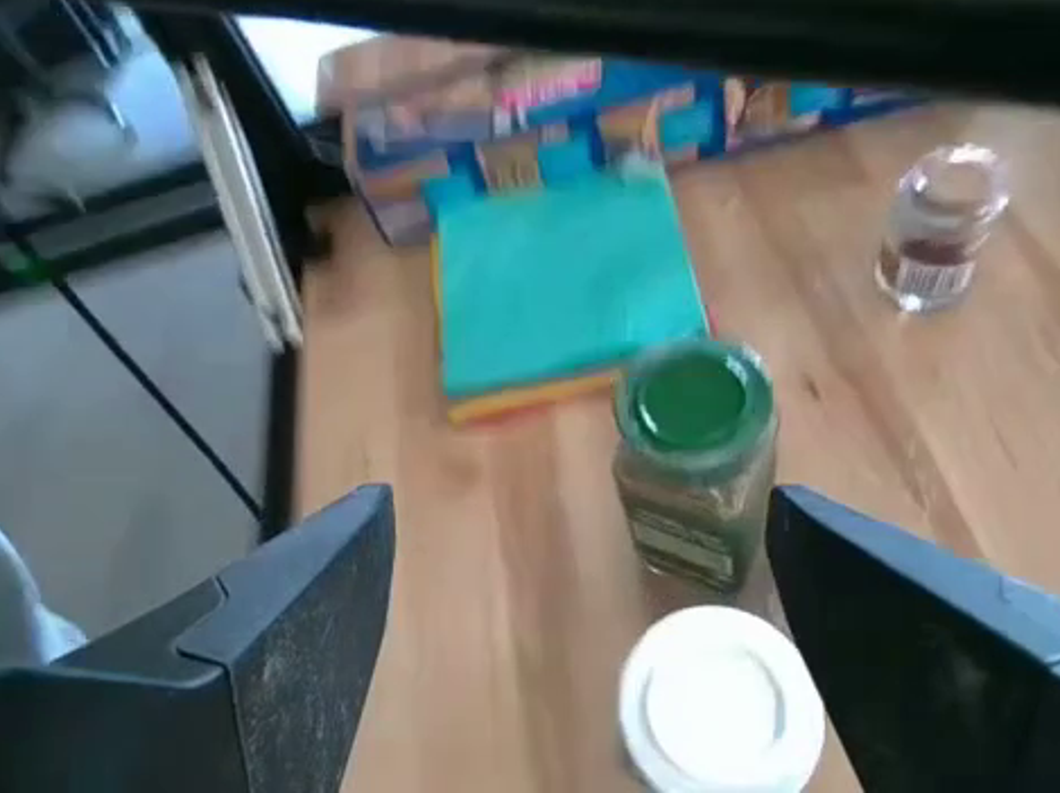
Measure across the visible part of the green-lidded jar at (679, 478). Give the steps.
Real span: about 4.7 cm
Endpoints: (614, 478), (773, 480)
Apparent span = sqrt((773 - 614)^2 + (480 - 478)^2) = 159 px
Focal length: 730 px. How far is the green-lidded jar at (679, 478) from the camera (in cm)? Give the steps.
Depth = focal length * real span / apparent span = 730 * 4.7 / 159 = 21.6 cm
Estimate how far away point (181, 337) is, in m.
0.458
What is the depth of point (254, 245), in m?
0.405
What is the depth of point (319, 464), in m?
0.361
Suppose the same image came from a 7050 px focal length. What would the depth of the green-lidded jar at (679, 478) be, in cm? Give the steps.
Depth = focal length * real span / apparent span = 7050 * 4.7 / 159 = 208.4 cm
